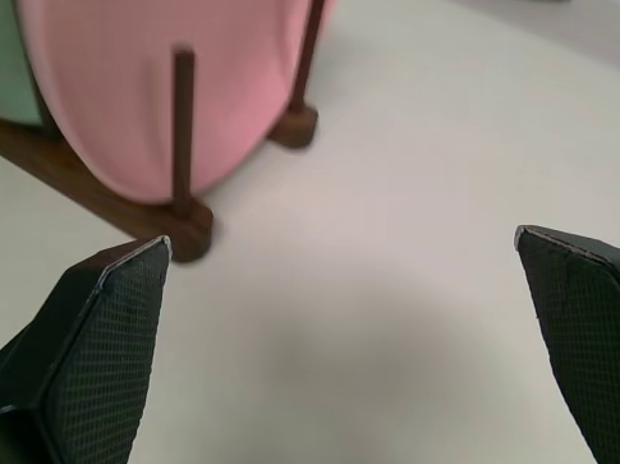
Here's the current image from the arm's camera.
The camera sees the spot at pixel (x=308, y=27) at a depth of 10 in.
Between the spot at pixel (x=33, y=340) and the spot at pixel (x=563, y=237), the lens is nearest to the spot at pixel (x=33, y=340).
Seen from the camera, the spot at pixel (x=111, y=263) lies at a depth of 3 in.
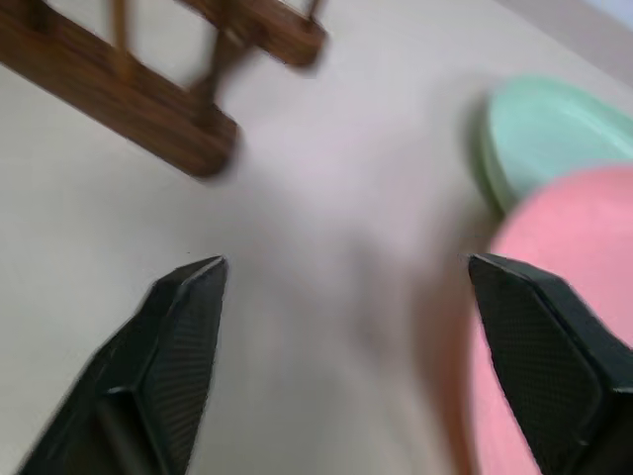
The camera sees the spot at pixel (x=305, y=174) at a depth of 7 in.
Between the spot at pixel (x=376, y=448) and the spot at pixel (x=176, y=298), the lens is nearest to the spot at pixel (x=176, y=298).
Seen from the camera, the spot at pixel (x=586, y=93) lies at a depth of 11 in.
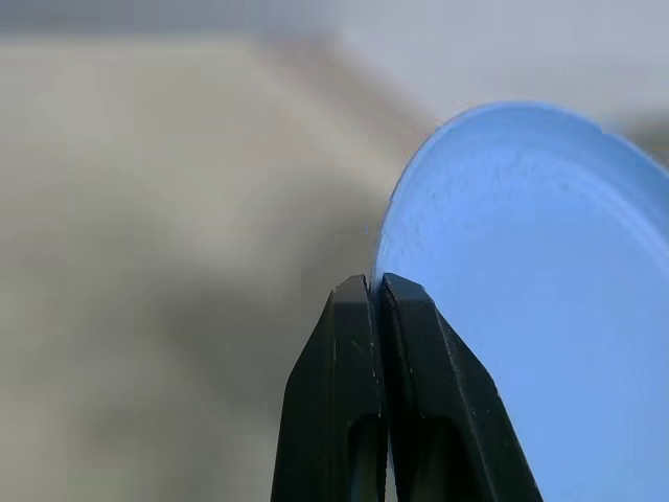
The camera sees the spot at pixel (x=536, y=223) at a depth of 6 in.
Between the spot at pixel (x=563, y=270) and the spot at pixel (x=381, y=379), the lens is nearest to the spot at pixel (x=381, y=379).
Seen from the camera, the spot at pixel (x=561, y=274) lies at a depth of 6 in.
